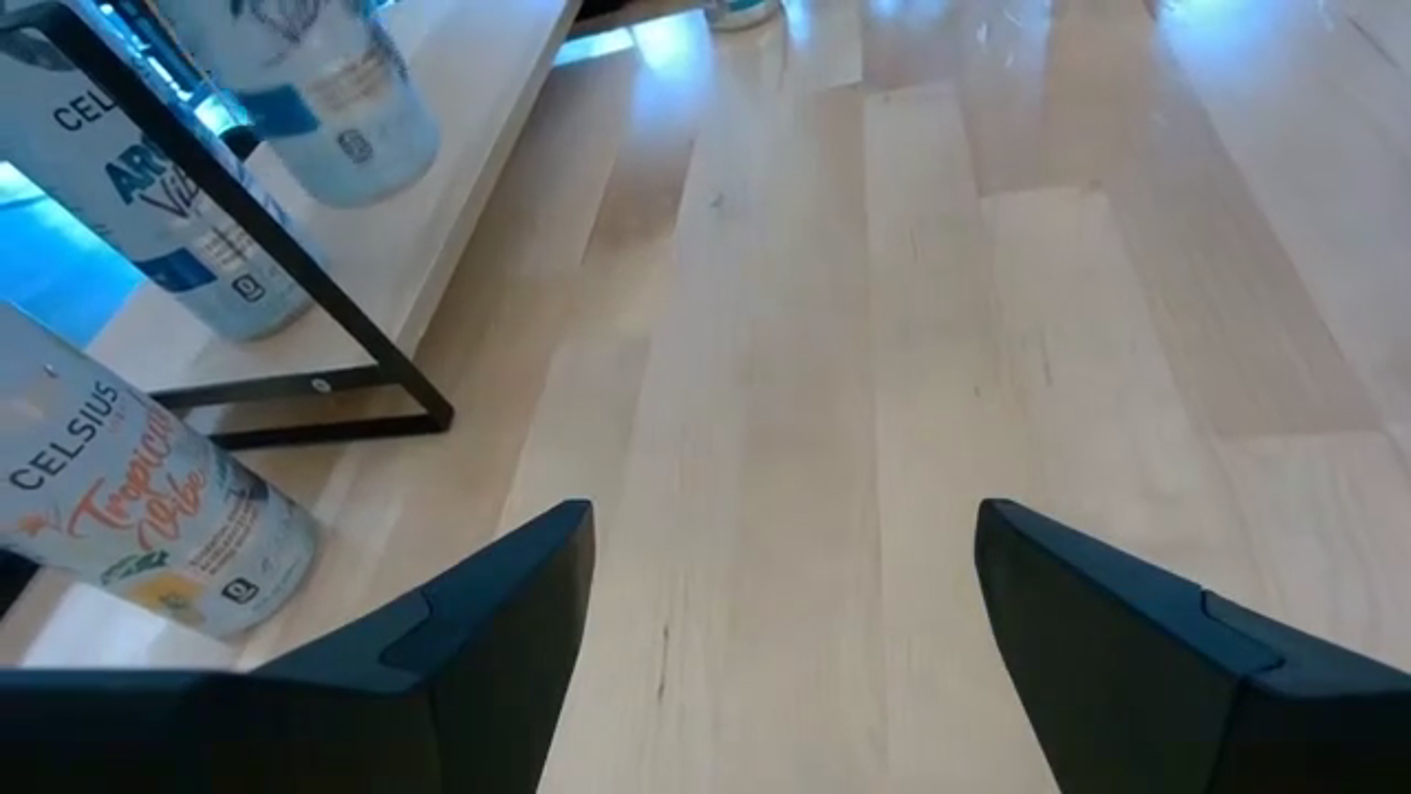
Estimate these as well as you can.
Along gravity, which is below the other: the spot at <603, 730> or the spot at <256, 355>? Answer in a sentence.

The one that's lower is the spot at <603, 730>.

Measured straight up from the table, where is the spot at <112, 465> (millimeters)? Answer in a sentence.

Relative to the table, the height of the spot at <112, 465> is 83 mm.

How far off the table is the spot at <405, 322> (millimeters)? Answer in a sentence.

Relative to the table, the height of the spot at <405, 322> is 44 mm.

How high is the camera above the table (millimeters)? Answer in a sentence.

The lens's height over the table is 204 mm.

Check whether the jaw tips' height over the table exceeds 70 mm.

Yes.

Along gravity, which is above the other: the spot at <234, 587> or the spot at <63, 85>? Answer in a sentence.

The one that's higher is the spot at <63, 85>.

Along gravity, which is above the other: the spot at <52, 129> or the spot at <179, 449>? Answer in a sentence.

Of the spot at <52, 129> and the spot at <179, 449>, the spot at <52, 129> is higher.

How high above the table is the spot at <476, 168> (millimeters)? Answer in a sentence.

Measured up from the table, the spot at <476, 168> is at 44 mm.

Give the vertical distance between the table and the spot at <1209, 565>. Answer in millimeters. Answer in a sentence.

Relative to the table, the height of the spot at <1209, 565> is 0 mm.

